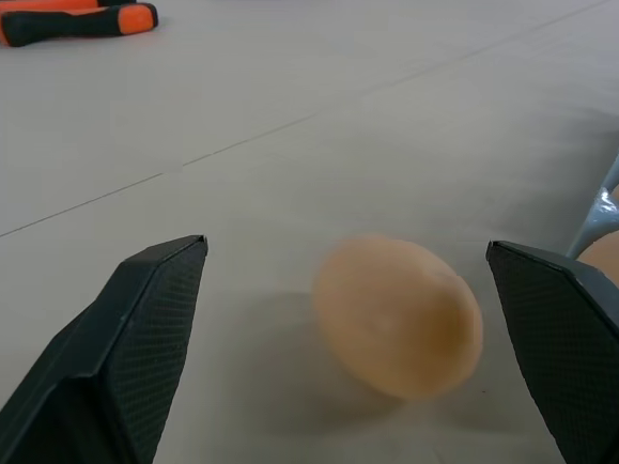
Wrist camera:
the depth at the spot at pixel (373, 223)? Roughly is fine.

Roughly 17 cm from the viewpoint.

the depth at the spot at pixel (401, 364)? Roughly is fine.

Roughly 10 cm from the viewpoint.

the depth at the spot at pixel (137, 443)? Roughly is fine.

Roughly 6 cm from the viewpoint.

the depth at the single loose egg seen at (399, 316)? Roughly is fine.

Roughly 10 cm from the viewpoint.

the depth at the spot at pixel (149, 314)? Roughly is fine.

Roughly 7 cm from the viewpoint.

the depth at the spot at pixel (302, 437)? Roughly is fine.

Roughly 11 cm from the viewpoint.

